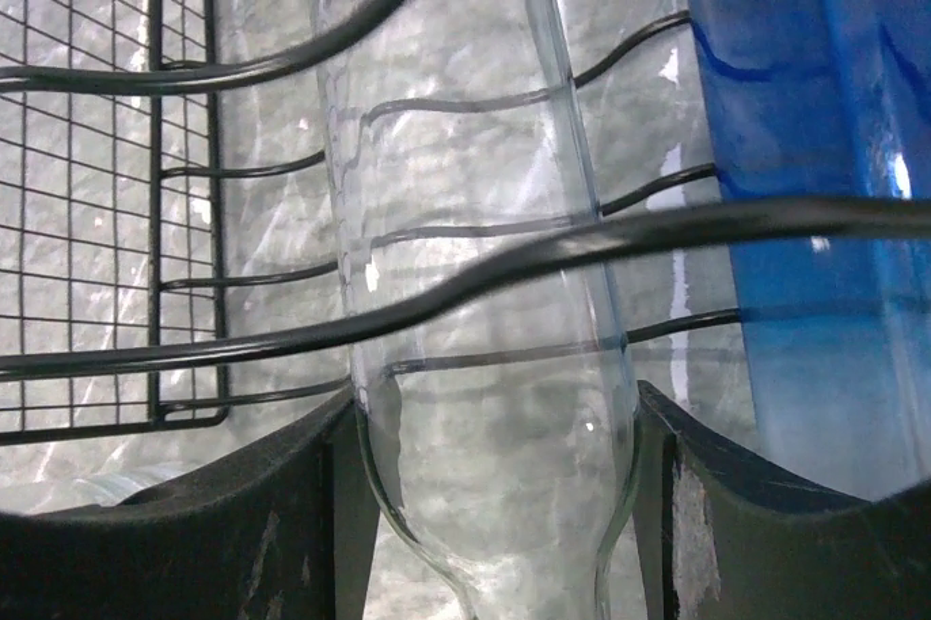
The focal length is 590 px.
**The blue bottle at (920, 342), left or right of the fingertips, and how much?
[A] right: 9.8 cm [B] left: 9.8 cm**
A

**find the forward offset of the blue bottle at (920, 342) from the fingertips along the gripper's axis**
0.5 cm

